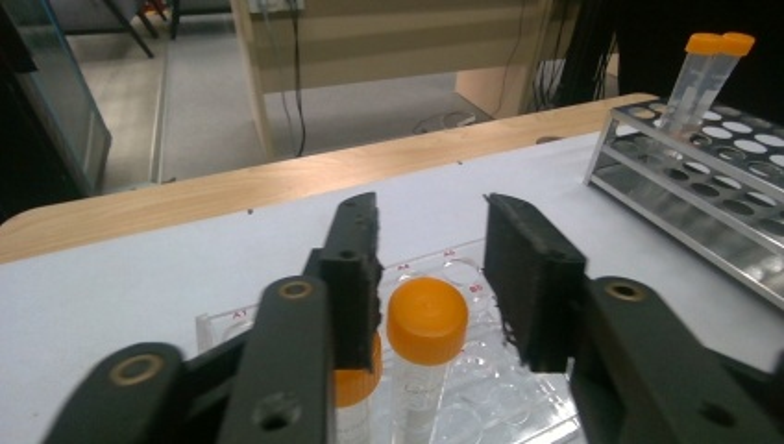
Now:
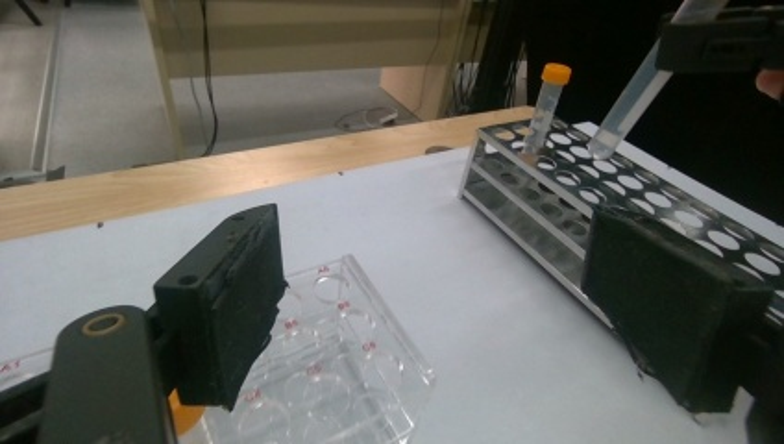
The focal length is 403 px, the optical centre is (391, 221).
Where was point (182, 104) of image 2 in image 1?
[273, 117]
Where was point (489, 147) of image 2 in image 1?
[624, 128]
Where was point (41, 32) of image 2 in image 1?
[153, 63]
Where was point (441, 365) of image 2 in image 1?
hidden
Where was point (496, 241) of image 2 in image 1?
[634, 226]
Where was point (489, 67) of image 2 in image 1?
[576, 62]
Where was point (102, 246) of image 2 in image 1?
[256, 230]
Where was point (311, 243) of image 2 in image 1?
[443, 228]
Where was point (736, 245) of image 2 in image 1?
out of view
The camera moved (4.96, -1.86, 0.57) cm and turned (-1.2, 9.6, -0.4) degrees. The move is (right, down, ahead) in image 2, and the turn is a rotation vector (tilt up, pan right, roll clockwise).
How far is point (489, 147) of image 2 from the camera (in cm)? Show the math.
Match in image 1: (624, 128)
Lens distortion: small
Corrected for the turn = (624, 128) rotated by (1.2, -9.6, 0.4) degrees = (543, 128)
Shift in x = 543 - 489 = 54 px
Pixels from centre = 543 - 391 = 152 px
Depth = (focal length * move right - pixels from centre * move ahead) / shift = (403 * 4.96 - 152 * 0.57) / 54 = (1998.88 - 86.64) / 54 = 1912.24 / 54 = 35.4 cm
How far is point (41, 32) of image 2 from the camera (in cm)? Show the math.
Match in image 1: (153, 63)
Lens distortion: small
Corrected for the turn = (153, 63) rotated by (1.2, -9.6, 0.4) degrees = (49, 30)
Shift in x = 49 - 41 = 8 px, too small to triangulate
Depth by eye ≈ 239.0 cm
